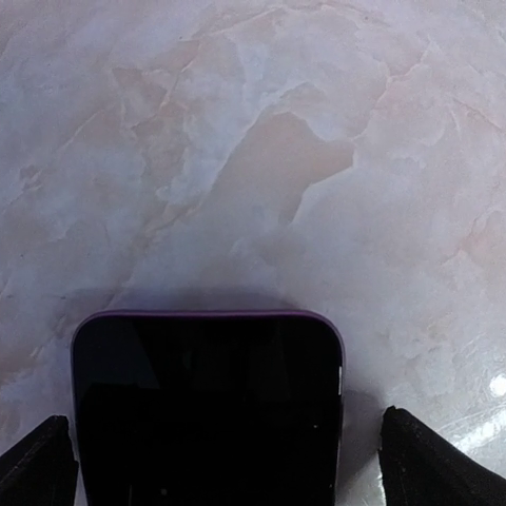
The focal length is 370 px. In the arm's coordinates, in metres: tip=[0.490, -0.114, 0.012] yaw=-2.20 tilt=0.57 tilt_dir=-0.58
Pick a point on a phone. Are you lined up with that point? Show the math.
Phone: at (205, 408)
Where the gripper would land: (226, 437)
Gap right in the picture ≈ -0.005 m
Gap up in the picture ≈ 0.011 m
Picture right, in the arm's axes = (cos(yaw), sin(yaw)) = (cos(-2.20), sin(-2.20)) = (-0.589, -0.808)
Picture up, in the arm's axes = (-sin(yaw), cos(yaw)) = (0.808, -0.589)
Move = gap right * picture right + gap up * picture up = -0.005 * (-0.589, -0.808) + 0.011 * (0.808, -0.589) = (0.012, -0.002) m
New position = tip + move = (0.490, -0.114) + (0.012, -0.002) = (0.502, -0.116) m
Length of the move = sqrt(0.012^2 + (-0.002)^2) = 0.012 m
Lined up (within 0.02 m)? 0.012 < 0.02, so yes
